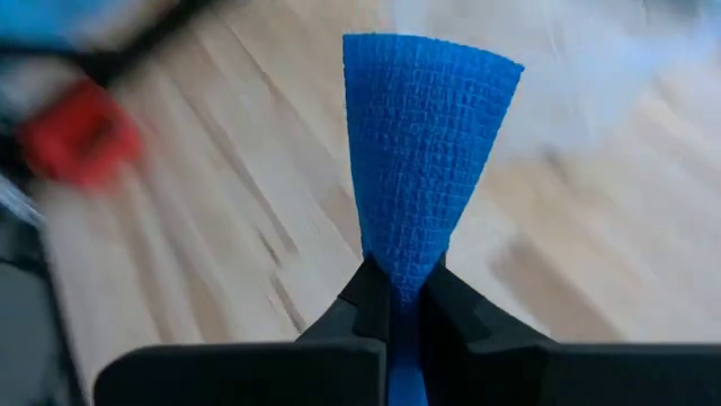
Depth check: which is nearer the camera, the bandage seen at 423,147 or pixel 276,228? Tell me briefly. The bandage seen at 423,147, by the look of it.
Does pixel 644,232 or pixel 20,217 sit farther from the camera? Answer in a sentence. Pixel 20,217 is the farther one.
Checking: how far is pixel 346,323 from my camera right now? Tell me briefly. Estimated at 6.4 cm.
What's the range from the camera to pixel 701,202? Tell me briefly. Around 29.5 cm.
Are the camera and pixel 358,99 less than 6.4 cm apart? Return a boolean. False
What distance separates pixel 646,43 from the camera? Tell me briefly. Roughly 35.4 cm from the viewpoint.
